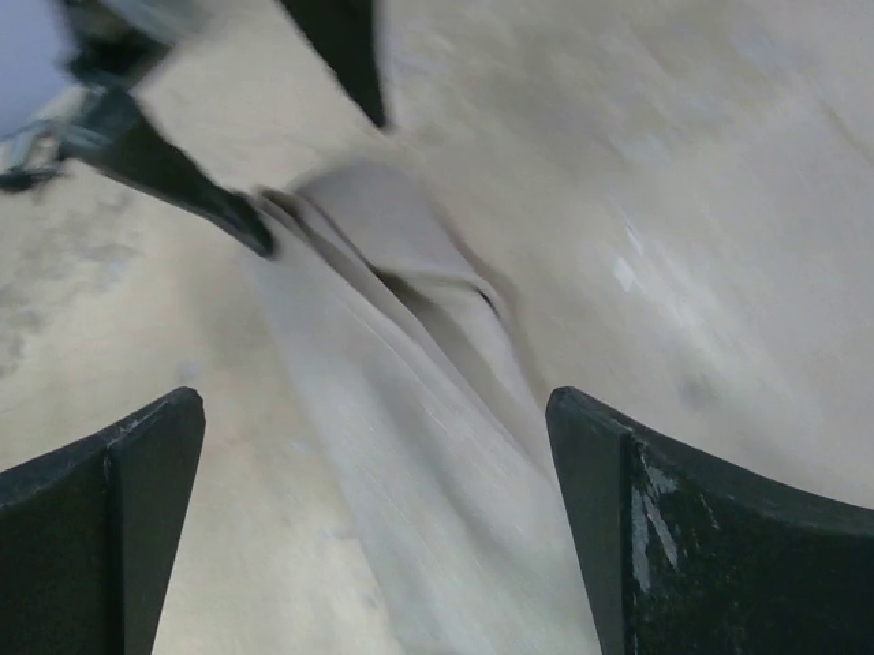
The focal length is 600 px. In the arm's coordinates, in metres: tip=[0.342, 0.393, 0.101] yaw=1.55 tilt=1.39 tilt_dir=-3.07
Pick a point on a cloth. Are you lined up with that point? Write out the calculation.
Cloth: pixel (384, 313)
Where the gripper would land if lowered straight down: (479, 474)
Error right in the image: about -0.030 m
Error up in the image: about 0.068 m
Image right, in the arm's axes = (cos(yaw), sin(yaw)) = (cos(1.55), sin(1.55)) = (0.021, 1.000)
Image up, in the arm's axes = (-sin(yaw), cos(yaw)) = (-1.000, 0.021)
Move = error right * image right + error up * image up = -0.030 * (0.021, 1.000) + 0.068 * (-1.000, 0.021) = (-0.069, -0.029) m
Target = tip + move = (0.342, 0.393) + (-0.069, -0.029) = (0.273, 0.364) m
Distance to move = sqrt((-0.069)^2 + (-0.029)^2) = 0.075 m
Lined up (within 0.02 m)? 0.075 >= 0.02, so no
